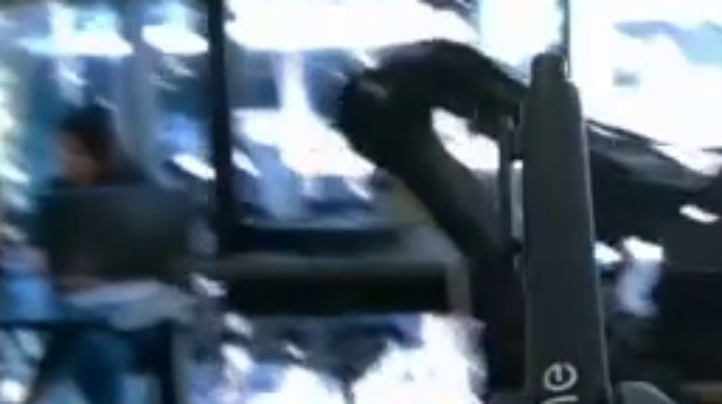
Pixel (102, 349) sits 94 inches from the camera.
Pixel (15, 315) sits 76 inches from the camera.
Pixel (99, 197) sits 91 inches from the camera.
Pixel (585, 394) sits 4 inches from the camera.
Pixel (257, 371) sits 105 inches from the camera.
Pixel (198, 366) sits 88 inches from the camera.
